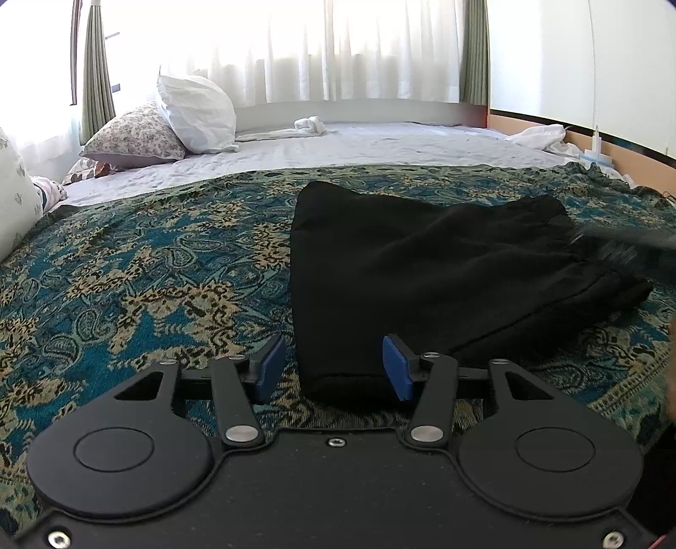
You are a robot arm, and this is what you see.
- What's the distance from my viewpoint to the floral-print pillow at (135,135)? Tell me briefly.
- It's roughly 854 millimeters from the lens.
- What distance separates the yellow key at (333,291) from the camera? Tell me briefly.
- No yellow key in view, so I can't say.
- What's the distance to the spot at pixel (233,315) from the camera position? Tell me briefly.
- Looks like 216 millimeters.
